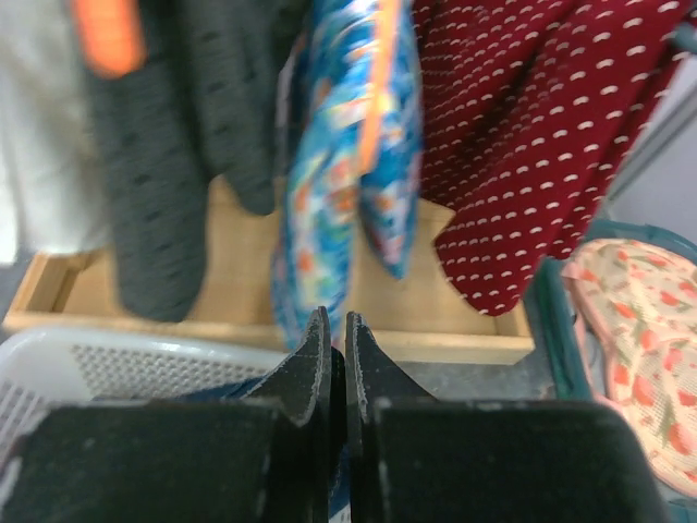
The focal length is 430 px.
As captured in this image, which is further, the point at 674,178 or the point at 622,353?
the point at 674,178

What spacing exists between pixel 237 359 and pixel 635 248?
0.510 meters

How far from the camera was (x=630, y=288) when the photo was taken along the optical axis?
504 mm

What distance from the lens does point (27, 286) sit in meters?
0.447

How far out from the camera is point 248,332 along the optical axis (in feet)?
1.494

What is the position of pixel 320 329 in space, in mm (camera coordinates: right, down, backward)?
(-7, 19, -124)

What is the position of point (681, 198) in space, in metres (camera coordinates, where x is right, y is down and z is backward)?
(0.510, -0.097, -0.641)

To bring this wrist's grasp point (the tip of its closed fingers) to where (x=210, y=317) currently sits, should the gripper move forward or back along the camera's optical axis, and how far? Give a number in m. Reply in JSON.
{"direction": "forward", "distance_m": 0.353}

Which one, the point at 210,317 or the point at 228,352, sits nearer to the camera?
the point at 228,352

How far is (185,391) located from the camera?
417 mm

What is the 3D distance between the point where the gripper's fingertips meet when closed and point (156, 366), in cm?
30.8

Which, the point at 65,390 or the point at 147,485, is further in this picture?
the point at 65,390

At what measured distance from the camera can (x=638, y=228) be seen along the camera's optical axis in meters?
0.601

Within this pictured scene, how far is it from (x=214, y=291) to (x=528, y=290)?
430 mm

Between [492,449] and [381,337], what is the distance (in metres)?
0.471

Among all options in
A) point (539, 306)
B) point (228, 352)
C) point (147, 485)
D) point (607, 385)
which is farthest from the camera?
point (539, 306)

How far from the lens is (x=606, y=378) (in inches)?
18.16

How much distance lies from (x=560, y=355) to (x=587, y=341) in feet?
0.118

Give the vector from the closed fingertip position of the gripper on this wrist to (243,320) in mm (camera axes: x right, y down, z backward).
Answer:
(-121, 49, -358)

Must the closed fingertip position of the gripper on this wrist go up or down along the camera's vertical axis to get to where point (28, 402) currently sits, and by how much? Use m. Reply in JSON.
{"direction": "down", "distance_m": 0.103}

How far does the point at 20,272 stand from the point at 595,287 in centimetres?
69.6

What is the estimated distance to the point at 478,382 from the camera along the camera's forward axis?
515 millimetres

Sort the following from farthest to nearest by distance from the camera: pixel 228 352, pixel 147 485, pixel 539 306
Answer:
pixel 539 306 → pixel 228 352 → pixel 147 485

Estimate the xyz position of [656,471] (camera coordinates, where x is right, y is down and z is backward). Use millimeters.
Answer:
(309, 208, -420)

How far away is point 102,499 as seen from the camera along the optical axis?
1.18 inches

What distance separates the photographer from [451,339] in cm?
48.5
